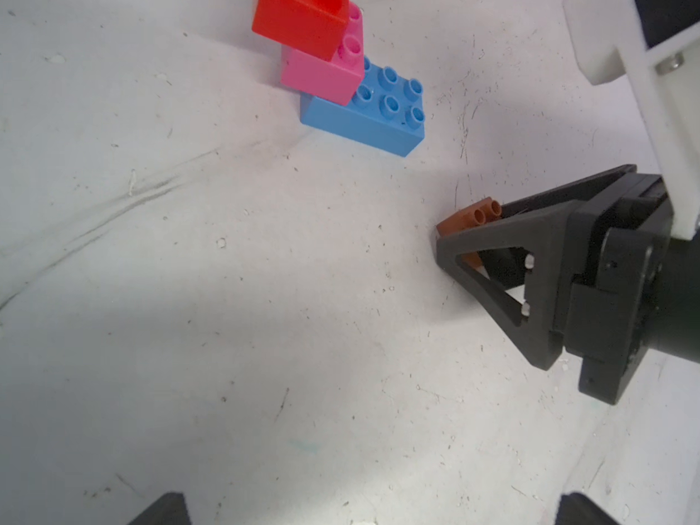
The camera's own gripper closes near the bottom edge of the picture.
does the gripper need to shift left to line up with the pink brick @ column 322, row 75
(yes/no)
Answer:
yes
For the fingers to point straight at the blue brick @ column 372, row 112, how much horizontal and vertical travel is needed? Measure in centimetres. No need to be exact.
Answer:
left: 0 cm; up: 8 cm
If you want to line up with the red brick @ column 303, row 13, is it a left or a right move?
Answer:
left
Going 10 cm along the direction the fingers point: short of the blue brick @ column 372, row 112 still? (yes/no)
Answer:
yes
Along the line the hand is pointing, how far ahead of the fingertips does the red brick @ column 303, row 13 lie? Measure in centimetres. No need to be exact.
Answer:
10 cm
